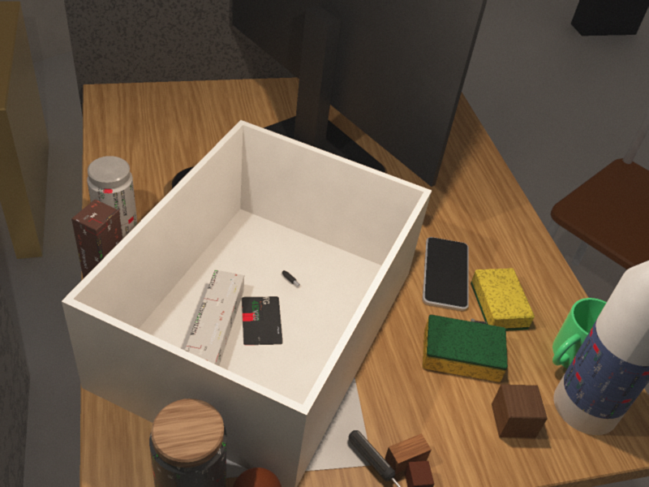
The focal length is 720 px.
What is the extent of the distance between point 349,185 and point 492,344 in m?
0.300

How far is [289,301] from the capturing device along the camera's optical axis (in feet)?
3.426

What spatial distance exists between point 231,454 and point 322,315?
0.842 ft

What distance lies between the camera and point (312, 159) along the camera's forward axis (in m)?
1.038

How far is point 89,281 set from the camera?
81.6 cm

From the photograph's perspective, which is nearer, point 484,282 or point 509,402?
point 509,402

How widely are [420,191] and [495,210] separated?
0.975 ft

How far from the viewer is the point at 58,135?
2739 millimetres

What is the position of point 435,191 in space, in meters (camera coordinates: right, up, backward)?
(0.194, 0.091, -1.260)

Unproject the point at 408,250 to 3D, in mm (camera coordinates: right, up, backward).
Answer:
(117, -10, -1001)

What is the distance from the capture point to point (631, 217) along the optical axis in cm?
203.0

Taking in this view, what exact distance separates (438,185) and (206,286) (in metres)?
0.466

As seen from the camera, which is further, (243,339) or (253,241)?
(253,241)

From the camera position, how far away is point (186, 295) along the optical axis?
3.388 ft

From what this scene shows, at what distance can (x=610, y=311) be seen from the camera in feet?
2.733

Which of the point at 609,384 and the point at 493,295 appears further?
the point at 493,295

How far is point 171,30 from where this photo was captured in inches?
52.54

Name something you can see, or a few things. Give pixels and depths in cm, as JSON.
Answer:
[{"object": "jar", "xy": [188, 446], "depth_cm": 72.4}, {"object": "box", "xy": [216, 316], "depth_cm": 96.6}]
